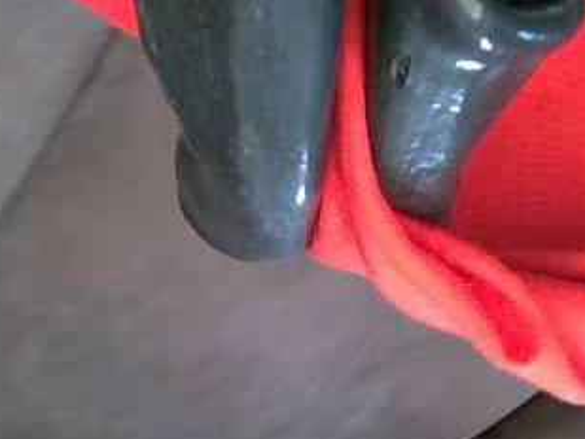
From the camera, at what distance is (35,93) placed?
396mm

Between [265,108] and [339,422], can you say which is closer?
[265,108]

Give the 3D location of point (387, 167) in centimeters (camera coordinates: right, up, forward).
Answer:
(0.8, 0.4, 6.7)

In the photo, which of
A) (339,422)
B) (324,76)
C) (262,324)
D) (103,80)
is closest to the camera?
(324,76)

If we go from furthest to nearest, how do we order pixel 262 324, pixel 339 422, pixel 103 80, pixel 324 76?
pixel 339 422 → pixel 262 324 → pixel 103 80 → pixel 324 76

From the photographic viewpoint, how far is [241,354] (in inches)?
20.62

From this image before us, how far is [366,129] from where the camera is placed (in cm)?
6.6

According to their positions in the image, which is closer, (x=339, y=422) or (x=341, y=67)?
(x=341, y=67)

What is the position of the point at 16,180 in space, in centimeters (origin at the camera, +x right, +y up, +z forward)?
(-15.4, 2.1, 42.5)

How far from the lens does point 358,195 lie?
0.067m

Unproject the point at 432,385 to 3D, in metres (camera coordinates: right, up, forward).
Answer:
(0.116, -0.138, 0.610)

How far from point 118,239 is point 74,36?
0.400 ft

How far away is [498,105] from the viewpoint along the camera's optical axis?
2.48 inches

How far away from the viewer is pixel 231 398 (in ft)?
1.813

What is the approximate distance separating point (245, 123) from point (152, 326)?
447mm

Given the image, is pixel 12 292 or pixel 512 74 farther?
pixel 12 292

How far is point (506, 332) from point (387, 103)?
0.083 feet

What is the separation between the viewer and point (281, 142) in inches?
2.48

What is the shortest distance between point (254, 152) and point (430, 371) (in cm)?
55.8

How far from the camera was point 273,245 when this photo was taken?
75 millimetres

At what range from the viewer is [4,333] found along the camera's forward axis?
1.581ft

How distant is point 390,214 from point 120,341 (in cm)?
45.3

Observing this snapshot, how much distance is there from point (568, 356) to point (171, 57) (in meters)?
0.049
